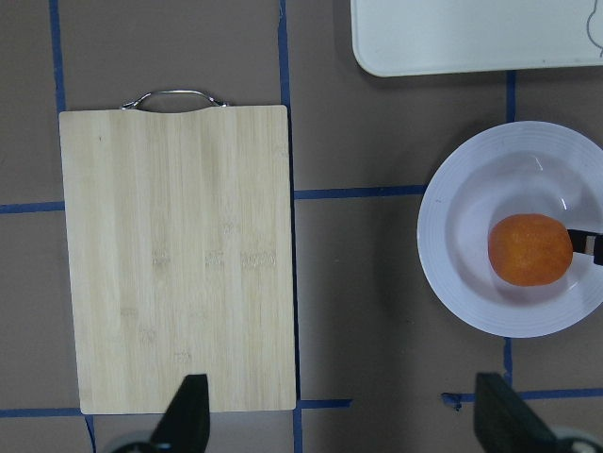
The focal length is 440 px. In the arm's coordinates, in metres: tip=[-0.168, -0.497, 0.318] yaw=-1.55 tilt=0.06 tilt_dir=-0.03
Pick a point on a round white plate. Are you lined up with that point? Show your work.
Round white plate: pixel (524, 165)
Going straight down, the gripper lands at: (317, 266)
Error right in the image ≈ 0.217 m
Error up in the image ≈ 0.103 m
Image right, in the arm's axes = (cos(yaw), sin(yaw)) = (cos(-1.55), sin(-1.55)) = (0.021, -1.000)
Image up, in the arm's axes = (-sin(yaw), cos(yaw)) = (1.000, 0.021)
Move = error right * image right + error up * image up = 0.217 * (0.021, -1.000) + 0.103 * (1.000, 0.021) = (0.108, -0.215) m
Target = tip + move = (-0.168, -0.497) + (0.108, -0.215) = (-0.060, -0.712) m
Distance to move = sqrt(0.108^2 + (-0.215)^2) = 0.241 m
Lined up (within 0.02 m)? 0.241 >= 0.02, so no
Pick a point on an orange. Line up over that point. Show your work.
Orange: pixel (530, 252)
Going straight down, the gripper lands at: (317, 266)
Error right in the image ≈ 0.200 m
Error up in the image ≈ 0.018 m
Image right, in the arm's axes = (cos(yaw), sin(yaw)) = (cos(-1.55), sin(-1.55)) = (0.021, -1.000)
Image up, in the arm's axes = (-sin(yaw), cos(yaw)) = (1.000, 0.021)
Move = error right * image right + error up * image up = 0.200 * (0.021, -1.000) + 0.018 * (1.000, 0.021) = (0.022, -0.200) m
Target = tip + move = (-0.168, -0.497) + (0.022, -0.200) = (-0.146, -0.697) m
Distance to move = sqrt(0.022^2 + (-0.200)^2) = 0.201 m
Lined up before moving (within 0.02 m)? 0.201 >= 0.02, so no
